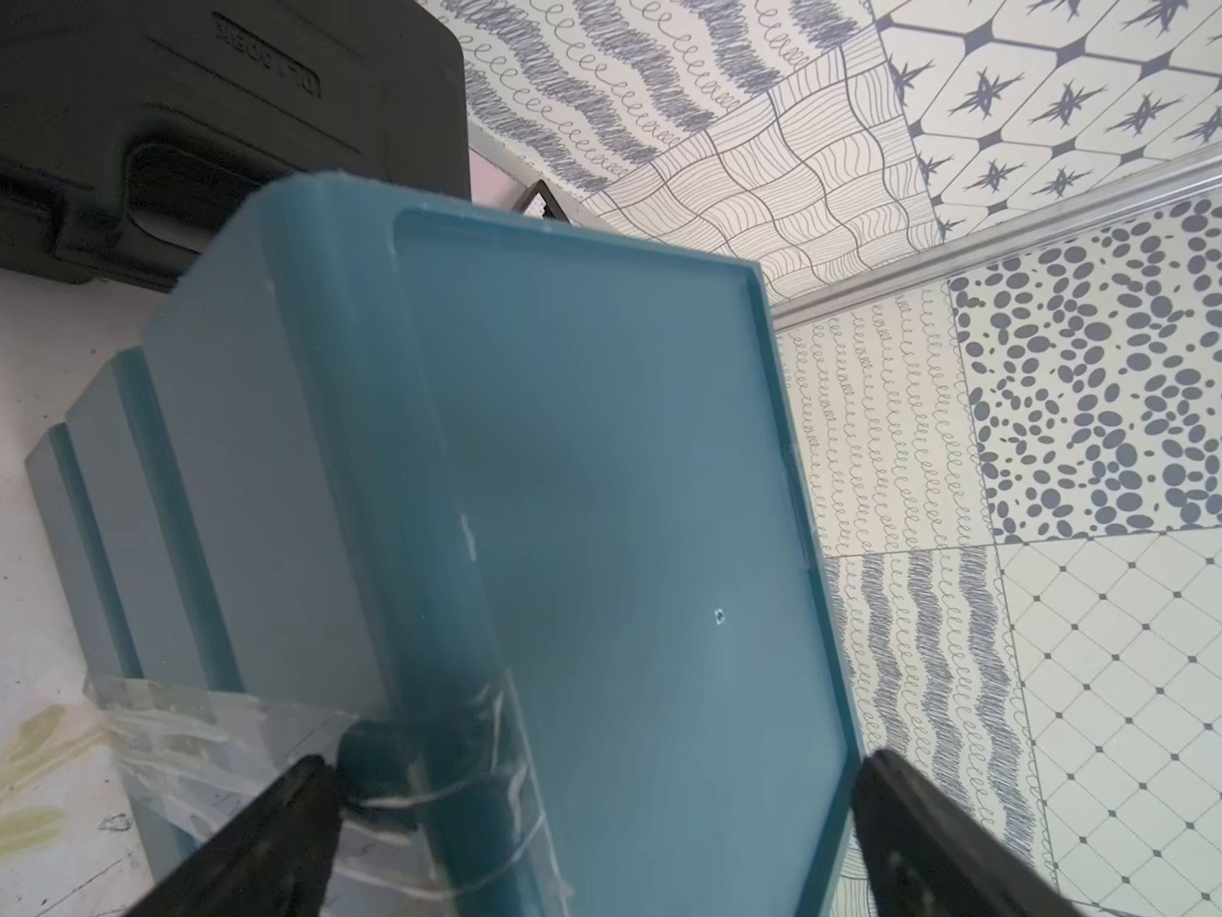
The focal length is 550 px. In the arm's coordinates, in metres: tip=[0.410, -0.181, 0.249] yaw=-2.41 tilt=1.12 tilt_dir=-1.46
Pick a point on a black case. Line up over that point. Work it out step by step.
Black case: at (54, 136)
Going straight down, the gripper lands at: (547, 778)
Error right in the picture ~ -0.095 m
Error up in the picture ~ 0.175 m
Picture right, in the arm's axes = (cos(yaw), sin(yaw)) = (cos(-2.41), sin(-2.41)) = (-0.744, -0.668)
Picture up, in the arm's axes = (-sin(yaw), cos(yaw)) = (0.668, -0.744)
Move = error right * picture right + error up * picture up = -0.095 * (-0.744, -0.668) + 0.175 * (0.668, -0.744) = (0.188, -0.067) m
Target = tip + move = (0.410, -0.181) + (0.188, -0.067) = (0.598, -0.248) m
Distance to move = sqrt(0.188**2 + (-0.067)**2) = 0.200 m
Lined up before the move (within 0.02 m)? 0.200 >= 0.02, so no
